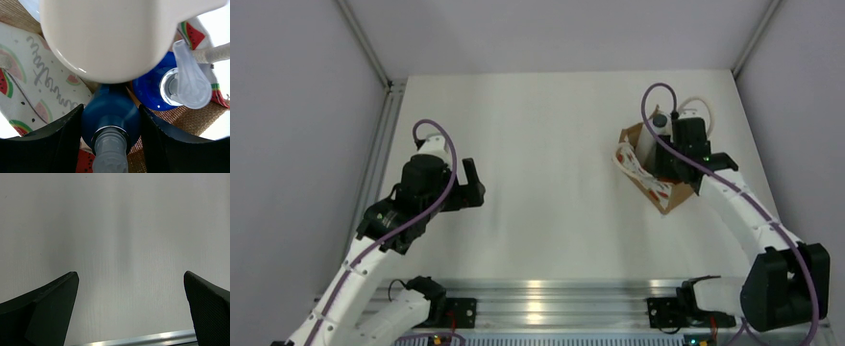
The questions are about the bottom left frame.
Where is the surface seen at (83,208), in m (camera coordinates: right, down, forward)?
(-0.056, -0.092, 0.326)

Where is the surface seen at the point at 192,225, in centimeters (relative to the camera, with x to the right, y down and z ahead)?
(15.9, -6.9, 35.9)

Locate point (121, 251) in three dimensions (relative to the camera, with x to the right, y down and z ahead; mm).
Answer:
(12, -14, 339)

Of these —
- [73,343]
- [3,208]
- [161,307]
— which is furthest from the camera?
[161,307]

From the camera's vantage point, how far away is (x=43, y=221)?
317 mm

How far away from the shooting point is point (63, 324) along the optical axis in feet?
0.410

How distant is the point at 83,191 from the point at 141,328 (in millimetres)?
274

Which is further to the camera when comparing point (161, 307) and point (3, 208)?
point (161, 307)

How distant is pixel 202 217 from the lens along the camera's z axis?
36.2cm

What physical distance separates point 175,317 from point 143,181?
27.2 centimetres

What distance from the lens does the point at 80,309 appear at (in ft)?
1.092

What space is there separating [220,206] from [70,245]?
31.6cm

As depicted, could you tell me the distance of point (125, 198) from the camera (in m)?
0.336

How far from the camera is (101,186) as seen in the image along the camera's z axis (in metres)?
0.329

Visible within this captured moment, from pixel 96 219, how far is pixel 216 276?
273mm

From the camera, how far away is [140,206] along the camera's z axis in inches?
13.43

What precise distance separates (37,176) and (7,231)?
0.346 ft

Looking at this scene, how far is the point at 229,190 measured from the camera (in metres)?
0.369

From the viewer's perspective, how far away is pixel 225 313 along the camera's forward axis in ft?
0.259

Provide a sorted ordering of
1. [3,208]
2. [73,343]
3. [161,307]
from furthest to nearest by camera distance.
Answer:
[161,307]
[73,343]
[3,208]

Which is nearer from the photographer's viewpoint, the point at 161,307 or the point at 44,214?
the point at 44,214

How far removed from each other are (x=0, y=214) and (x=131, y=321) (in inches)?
11.48

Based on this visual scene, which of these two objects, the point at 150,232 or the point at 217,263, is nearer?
the point at 150,232
